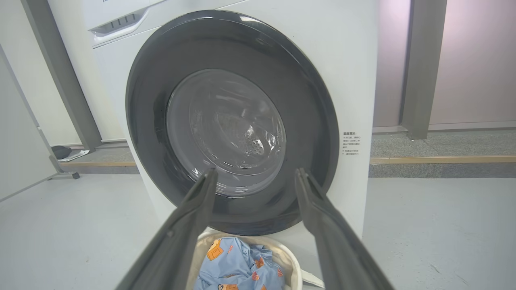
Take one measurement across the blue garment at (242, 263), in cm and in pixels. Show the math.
Physical size: about 17.7 cm
Edges: (202, 263), (275, 263)
Size in the image = 275 - 202 = 73 px
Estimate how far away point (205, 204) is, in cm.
8.9
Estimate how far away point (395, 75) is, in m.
1.166
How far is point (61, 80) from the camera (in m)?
1.527
